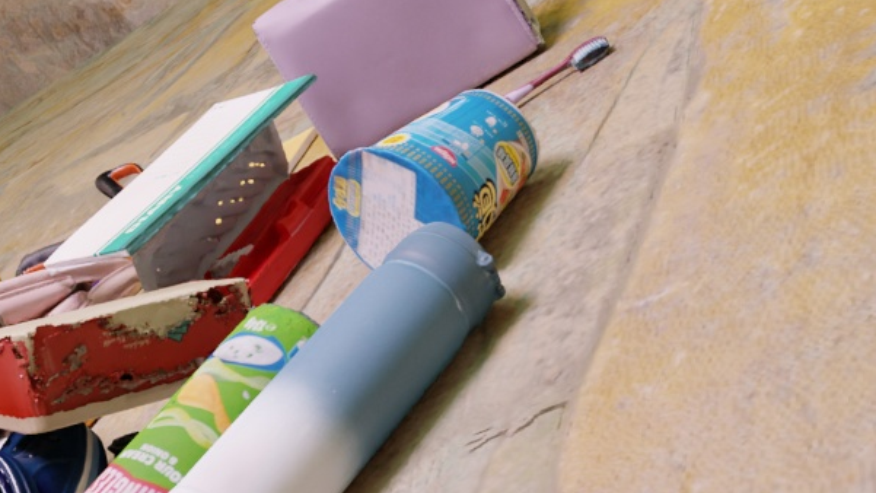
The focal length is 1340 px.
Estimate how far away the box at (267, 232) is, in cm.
101.8
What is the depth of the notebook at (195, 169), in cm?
100.9
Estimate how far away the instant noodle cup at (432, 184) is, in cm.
81.9
